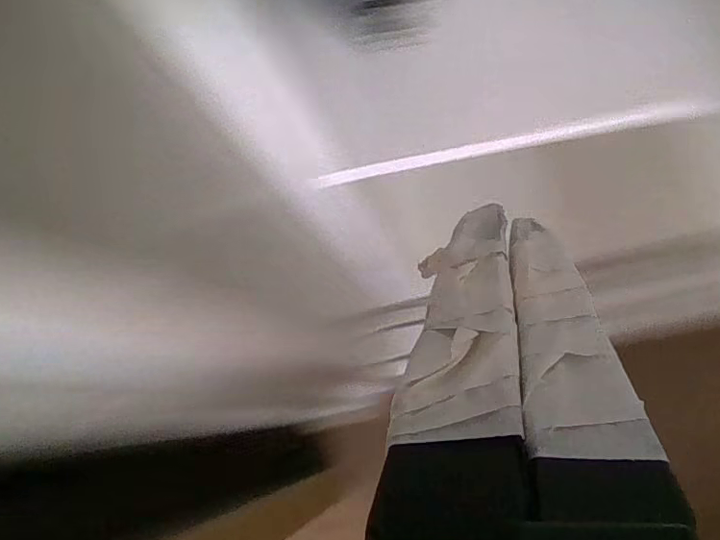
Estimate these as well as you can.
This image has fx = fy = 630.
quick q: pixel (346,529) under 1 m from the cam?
yes
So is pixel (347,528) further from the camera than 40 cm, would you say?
yes
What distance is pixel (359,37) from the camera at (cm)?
~39.2 cm
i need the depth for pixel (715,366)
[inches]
~31.2 in
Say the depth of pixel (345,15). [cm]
~38.9 cm
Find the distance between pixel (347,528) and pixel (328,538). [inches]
~1.0 in
